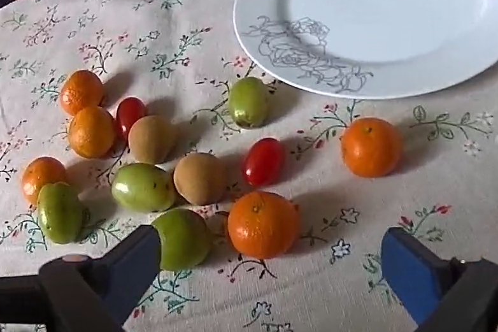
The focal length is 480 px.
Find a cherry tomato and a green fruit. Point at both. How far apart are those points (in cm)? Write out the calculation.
Cherry tomato: at (262, 165), depth: about 24.5 cm
Green fruit: at (184, 234), depth: about 21.9 cm
Offset across the image: about 4.8 cm
Depth offset = 24.5 - 21.9 = 2.6 cm
Distance = sqrt(offset across the image^2 + depth offset^2) = sqrt(4.8^2 + 2.6^2) = 5.5 cm
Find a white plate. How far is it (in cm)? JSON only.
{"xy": [386, 4], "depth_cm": 30.9}
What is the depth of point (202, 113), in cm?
29.8
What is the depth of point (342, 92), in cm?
25.8
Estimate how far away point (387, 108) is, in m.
0.259
